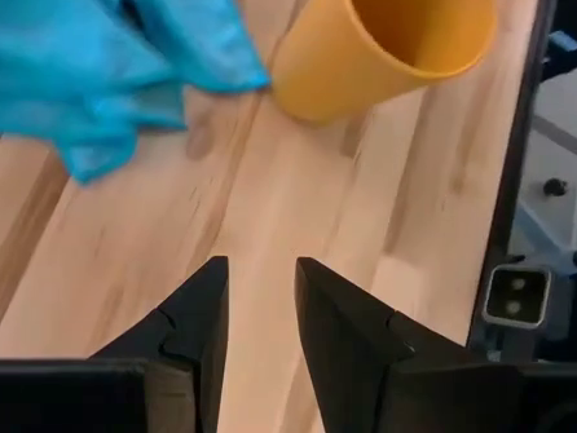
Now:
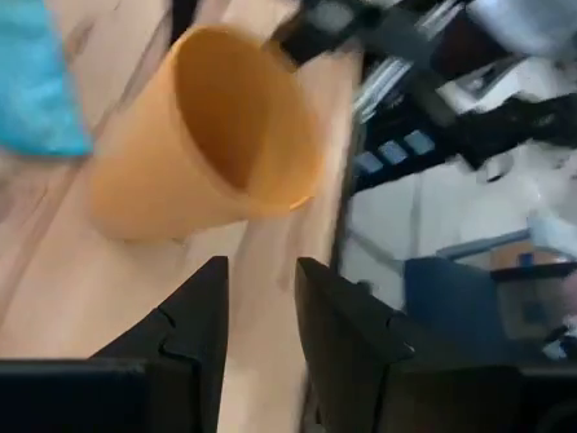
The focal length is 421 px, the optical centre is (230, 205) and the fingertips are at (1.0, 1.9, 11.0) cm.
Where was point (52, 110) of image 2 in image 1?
[233, 52]
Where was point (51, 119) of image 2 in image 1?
[233, 60]
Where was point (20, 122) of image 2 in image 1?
[211, 67]
